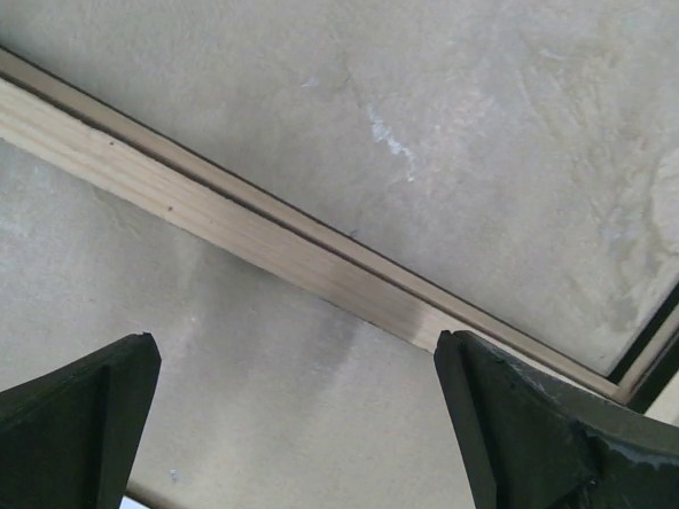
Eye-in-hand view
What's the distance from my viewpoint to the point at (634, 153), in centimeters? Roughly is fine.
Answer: The camera is 19 cm from the point at (634, 153).
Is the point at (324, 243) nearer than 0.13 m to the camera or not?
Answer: No
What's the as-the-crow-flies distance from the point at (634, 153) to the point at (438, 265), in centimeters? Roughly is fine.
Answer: 8 cm or so.
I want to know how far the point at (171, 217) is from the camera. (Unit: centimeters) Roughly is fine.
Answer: It's about 16 cm away.
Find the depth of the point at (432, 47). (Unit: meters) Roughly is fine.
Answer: About 0.16 m.
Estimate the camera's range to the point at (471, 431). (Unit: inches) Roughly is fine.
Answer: Around 5 in.
